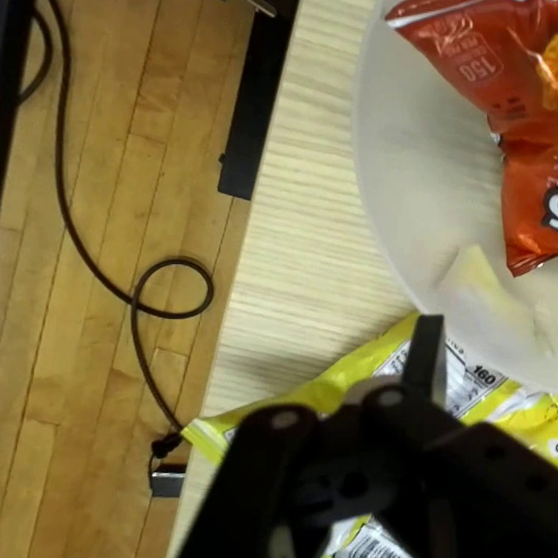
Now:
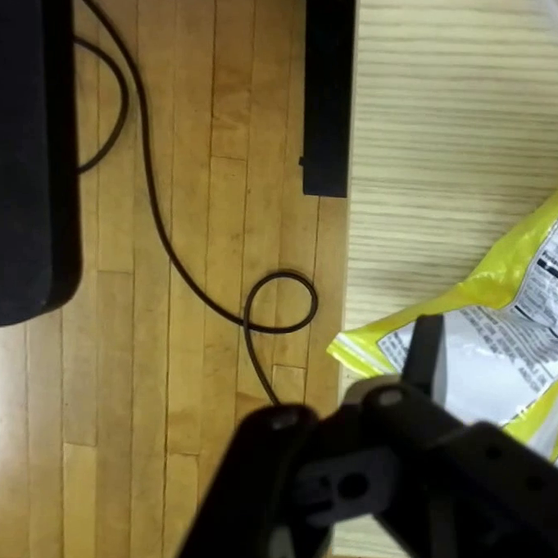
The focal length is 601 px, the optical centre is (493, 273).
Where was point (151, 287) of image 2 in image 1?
[39, 249]
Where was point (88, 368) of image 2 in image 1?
out of view
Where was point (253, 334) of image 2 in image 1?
[140, 314]
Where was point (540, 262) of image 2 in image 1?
hidden
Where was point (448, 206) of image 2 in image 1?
[313, 317]
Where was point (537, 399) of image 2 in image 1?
hidden
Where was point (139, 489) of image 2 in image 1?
out of view
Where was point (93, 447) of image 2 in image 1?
out of view
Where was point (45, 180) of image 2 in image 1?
out of view
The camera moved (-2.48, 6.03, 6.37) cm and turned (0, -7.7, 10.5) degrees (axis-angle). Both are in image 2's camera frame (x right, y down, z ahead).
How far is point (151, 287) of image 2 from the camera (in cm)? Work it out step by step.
Match in image 1: (39, 249)
Lens distortion: small
Without the rotation = (39, 249) rotated by (0, 7.7, -10.5) degrees = (157, 320)
Disparity in y = 320 - 287 = 33 px
Pixels from centre = 320 - 273 = 47 px
Depth = (focal length · move down - pixels from centre · move ahead) / disparity = (601 · 6.03 - 47 · 6.37) / 33 = (3624.03 - 299.39) / 33 = 3324.64 / 33 = 100.7 cm
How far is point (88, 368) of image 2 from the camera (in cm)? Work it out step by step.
Match in image 1: out of view, so can't triangulate
Depth ≈ 101.7 cm
